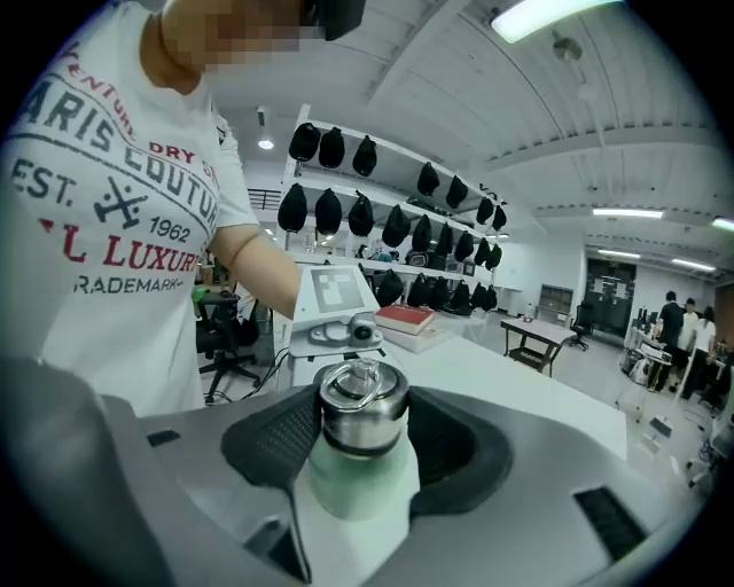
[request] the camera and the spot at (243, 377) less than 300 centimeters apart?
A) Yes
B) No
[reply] A) Yes
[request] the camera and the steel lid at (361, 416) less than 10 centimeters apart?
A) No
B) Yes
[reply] B) Yes
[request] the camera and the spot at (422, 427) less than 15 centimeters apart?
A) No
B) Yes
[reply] B) Yes
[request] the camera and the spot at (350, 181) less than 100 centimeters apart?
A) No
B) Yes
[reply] A) No
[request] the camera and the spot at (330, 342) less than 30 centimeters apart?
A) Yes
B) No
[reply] A) Yes
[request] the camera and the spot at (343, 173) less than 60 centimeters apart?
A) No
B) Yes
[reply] A) No
